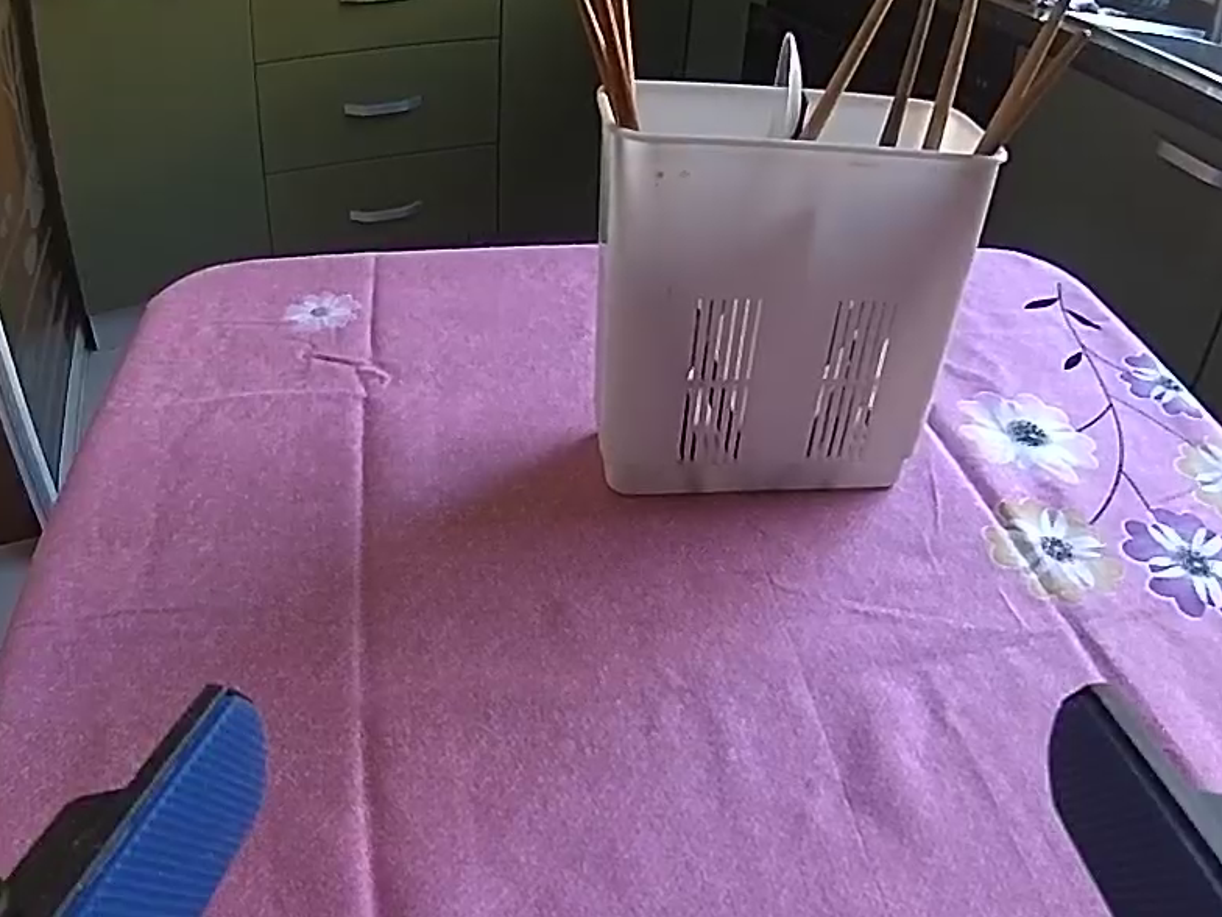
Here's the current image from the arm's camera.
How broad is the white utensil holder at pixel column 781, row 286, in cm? 13.7
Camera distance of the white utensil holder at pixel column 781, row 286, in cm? 34.0
